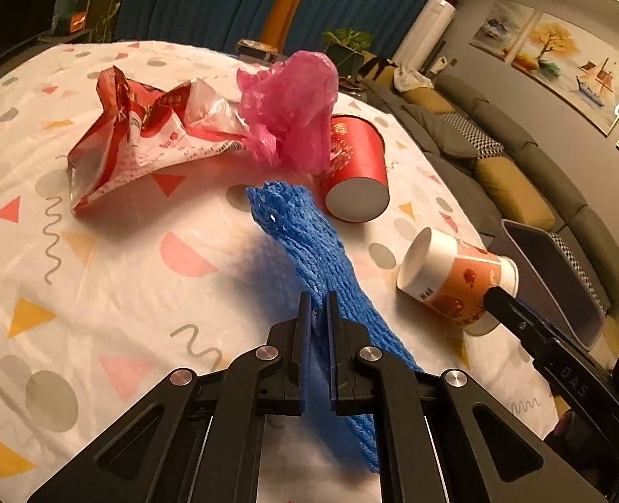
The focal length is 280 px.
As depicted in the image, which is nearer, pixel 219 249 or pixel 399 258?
pixel 219 249

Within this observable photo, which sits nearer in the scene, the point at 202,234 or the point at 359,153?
the point at 202,234

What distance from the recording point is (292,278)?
0.565 feet

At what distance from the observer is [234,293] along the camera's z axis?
149 mm

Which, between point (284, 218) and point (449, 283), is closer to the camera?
point (284, 218)

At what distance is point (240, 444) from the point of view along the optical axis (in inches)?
1.76

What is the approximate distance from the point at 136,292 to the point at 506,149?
2.27 metres

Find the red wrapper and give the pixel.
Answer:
(141, 135)

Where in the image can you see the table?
(110, 307)

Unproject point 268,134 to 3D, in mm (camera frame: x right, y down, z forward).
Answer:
(-30, -84, 185)

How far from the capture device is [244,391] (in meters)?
0.06

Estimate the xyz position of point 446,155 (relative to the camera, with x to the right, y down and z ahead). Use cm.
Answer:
(85.7, -59.4, 150.4)

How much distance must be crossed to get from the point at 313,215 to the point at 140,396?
0.13 m

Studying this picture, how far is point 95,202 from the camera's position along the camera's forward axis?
13.8 cm

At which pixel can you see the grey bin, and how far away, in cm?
(553,280), 36.5 cm

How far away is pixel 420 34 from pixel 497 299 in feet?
11.03

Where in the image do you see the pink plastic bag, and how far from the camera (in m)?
(291, 108), 0.192 m

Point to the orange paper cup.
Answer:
(454, 280)

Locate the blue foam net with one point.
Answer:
(322, 262)

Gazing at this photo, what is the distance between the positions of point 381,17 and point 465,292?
11.210 feet

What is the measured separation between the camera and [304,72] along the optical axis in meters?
0.18

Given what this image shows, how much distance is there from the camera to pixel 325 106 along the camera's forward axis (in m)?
0.19

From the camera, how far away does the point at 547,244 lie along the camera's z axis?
378 mm
